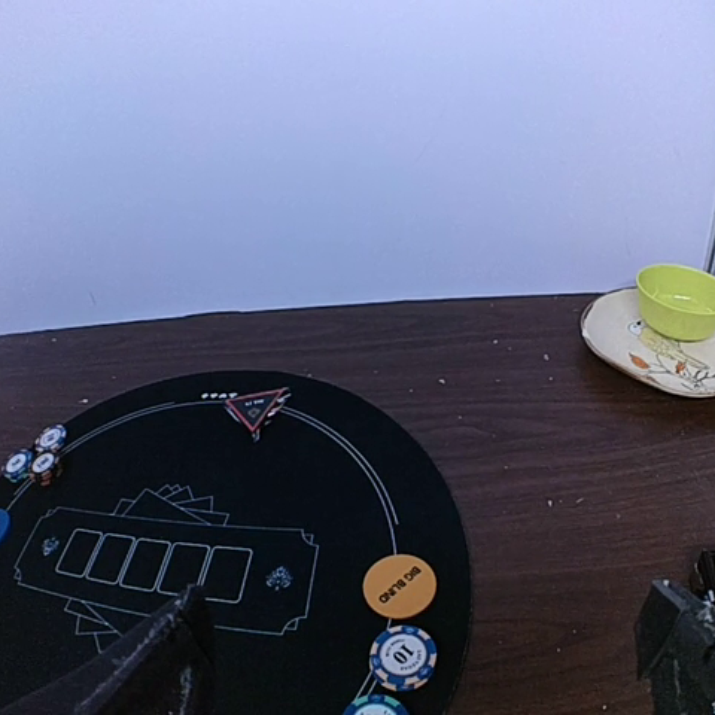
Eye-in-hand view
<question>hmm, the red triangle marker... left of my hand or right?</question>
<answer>Left.</answer>
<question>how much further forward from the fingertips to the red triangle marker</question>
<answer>34.3 cm.</answer>
